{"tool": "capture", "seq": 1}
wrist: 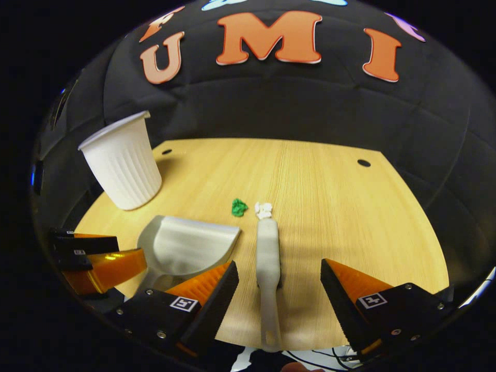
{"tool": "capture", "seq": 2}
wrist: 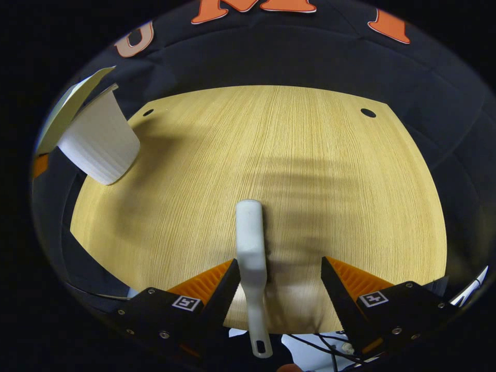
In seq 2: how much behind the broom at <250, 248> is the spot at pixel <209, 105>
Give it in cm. 26.6
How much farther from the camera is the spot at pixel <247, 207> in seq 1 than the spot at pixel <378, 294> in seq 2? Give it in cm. 28.9
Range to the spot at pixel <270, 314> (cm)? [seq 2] 15.8
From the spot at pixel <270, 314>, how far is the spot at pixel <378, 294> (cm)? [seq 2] 17.1
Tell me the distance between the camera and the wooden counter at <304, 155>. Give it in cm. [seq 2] 29.0
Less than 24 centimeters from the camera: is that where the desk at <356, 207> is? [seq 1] no
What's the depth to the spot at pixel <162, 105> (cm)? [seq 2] 54.6
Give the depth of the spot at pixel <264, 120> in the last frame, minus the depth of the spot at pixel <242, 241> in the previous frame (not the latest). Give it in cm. 8.3
